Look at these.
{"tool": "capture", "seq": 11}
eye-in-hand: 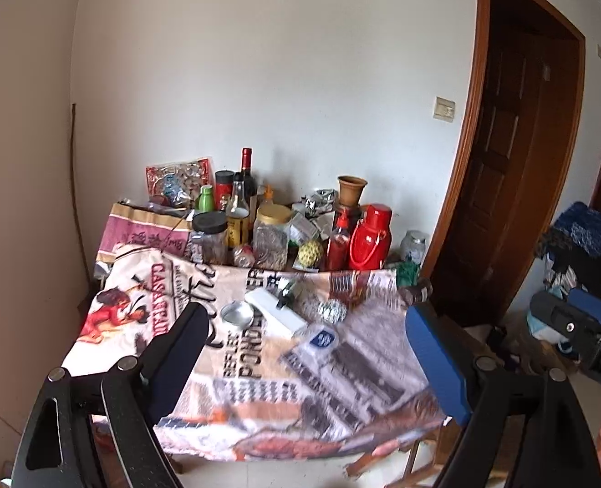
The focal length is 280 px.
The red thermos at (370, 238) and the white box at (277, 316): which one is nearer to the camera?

the white box

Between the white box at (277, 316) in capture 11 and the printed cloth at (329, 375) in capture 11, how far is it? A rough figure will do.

roughly 17cm

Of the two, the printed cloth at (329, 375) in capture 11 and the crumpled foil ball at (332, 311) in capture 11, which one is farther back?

the crumpled foil ball

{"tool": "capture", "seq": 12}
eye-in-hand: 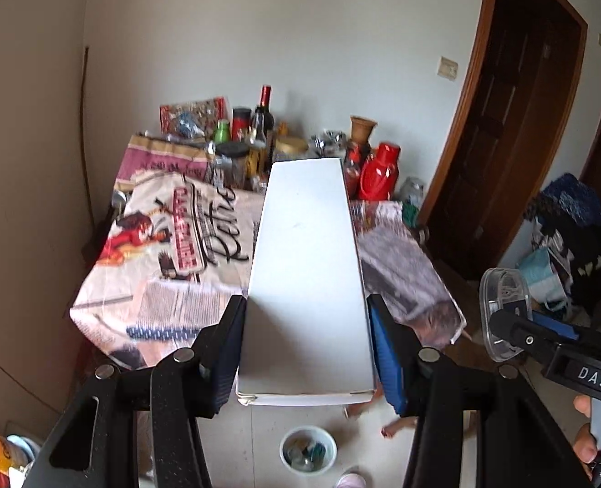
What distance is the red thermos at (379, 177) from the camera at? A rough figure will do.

roughly 73cm

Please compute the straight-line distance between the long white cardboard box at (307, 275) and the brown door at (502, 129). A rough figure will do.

roughly 197cm

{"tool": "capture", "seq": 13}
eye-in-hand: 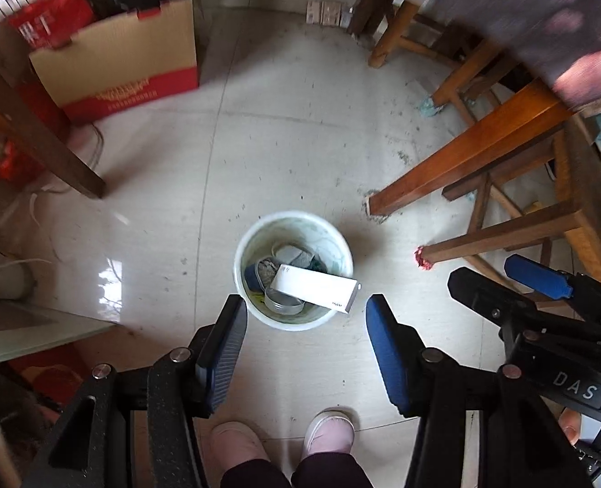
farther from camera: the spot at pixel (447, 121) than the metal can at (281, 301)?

yep

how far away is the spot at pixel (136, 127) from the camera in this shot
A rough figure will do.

roughly 53cm

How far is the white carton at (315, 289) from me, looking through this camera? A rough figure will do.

roughly 40cm

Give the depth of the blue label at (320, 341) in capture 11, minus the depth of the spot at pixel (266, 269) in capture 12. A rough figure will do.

41cm

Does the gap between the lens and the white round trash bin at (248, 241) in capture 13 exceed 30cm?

yep

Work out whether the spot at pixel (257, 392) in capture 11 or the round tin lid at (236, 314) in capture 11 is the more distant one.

the round tin lid at (236, 314) in capture 11

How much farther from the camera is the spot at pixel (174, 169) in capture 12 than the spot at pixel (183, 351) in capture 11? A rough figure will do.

58cm

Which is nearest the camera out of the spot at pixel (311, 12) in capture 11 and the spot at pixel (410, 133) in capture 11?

the spot at pixel (311, 12) in capture 11

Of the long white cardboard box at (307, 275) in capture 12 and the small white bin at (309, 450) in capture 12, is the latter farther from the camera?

yep

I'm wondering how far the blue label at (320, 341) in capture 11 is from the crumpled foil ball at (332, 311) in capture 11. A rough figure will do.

roughly 7cm

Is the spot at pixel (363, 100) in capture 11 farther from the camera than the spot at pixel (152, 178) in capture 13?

yep

